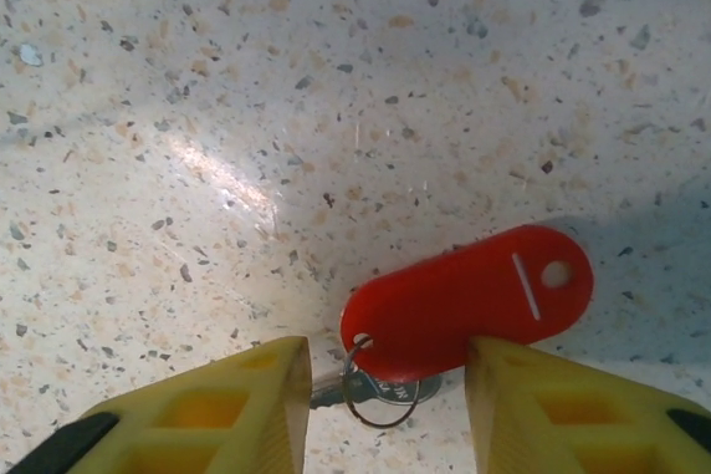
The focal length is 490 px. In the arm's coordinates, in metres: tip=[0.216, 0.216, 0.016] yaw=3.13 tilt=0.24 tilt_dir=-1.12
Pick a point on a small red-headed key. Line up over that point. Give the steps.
Small red-headed key: at (516, 286)
Going straight down, the gripper lands at: (389, 355)
Offset right in the image ≈ 0.023 m
Offset up in the image ≈ 0.014 m
Image right, in the arm's axes = (cos(yaw), sin(yaw)) = (cos(3.13), sin(3.13)) = (-1.000, 0.012)
Image up, in the arm's axes = (-sin(yaw), cos(yaw)) = (-0.012, -1.000)
Move = offset right × image right + offset up × image up = 0.023 × (-1.000, 0.012) + 0.014 × (-0.012, -1.000) = (-0.023, -0.014) m
New position = tip + move = (0.216, 0.216) + (-0.023, -0.014) = (0.193, 0.202) m
Distance to move = √((-0.023)² + (-0.014)²) = 0.027 m
Lined up before moving (within 0.02 m)? 0.027 ≥ 0.02, so no
